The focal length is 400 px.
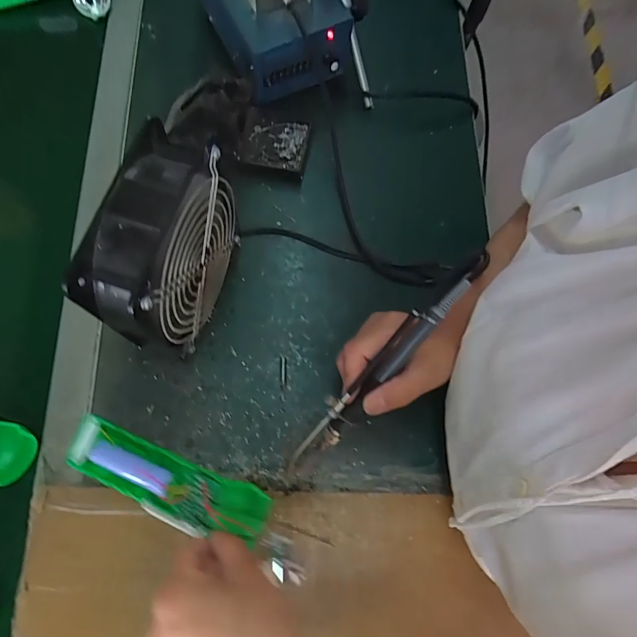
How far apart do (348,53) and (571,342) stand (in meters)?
0.356

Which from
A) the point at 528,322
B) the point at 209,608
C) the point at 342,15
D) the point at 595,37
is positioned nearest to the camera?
the point at 209,608

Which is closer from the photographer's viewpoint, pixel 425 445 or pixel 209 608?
pixel 209 608

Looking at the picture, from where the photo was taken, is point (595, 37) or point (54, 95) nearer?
point (54, 95)

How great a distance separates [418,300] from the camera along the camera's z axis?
0.403 m

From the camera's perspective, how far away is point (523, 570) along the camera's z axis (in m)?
0.240

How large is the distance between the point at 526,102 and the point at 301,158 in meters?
1.008

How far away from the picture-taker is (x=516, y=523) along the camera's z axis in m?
0.243

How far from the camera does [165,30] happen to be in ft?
1.393

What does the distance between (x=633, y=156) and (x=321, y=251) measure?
0.246m

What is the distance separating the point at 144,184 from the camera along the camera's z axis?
0.261m

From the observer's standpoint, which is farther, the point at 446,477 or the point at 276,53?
the point at 276,53

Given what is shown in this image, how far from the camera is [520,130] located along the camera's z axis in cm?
122.4

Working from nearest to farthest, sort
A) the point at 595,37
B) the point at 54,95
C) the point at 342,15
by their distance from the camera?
1. the point at 342,15
2. the point at 54,95
3. the point at 595,37

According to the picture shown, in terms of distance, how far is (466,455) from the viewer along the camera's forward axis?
291 mm

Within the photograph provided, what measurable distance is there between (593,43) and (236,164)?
46.71 inches

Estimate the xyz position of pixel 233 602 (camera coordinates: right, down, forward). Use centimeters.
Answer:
(-4.9, 16.0, 20.9)

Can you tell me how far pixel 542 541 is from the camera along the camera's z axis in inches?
9.00

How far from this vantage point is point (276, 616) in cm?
20.7

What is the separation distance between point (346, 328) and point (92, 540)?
294mm

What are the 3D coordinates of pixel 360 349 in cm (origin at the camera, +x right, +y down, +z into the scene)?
(2.9, 2.5, 30.5)

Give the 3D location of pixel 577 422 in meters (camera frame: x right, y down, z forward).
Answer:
(0.135, 0.057, 0.225)

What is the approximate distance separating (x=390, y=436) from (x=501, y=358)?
0.128 metres
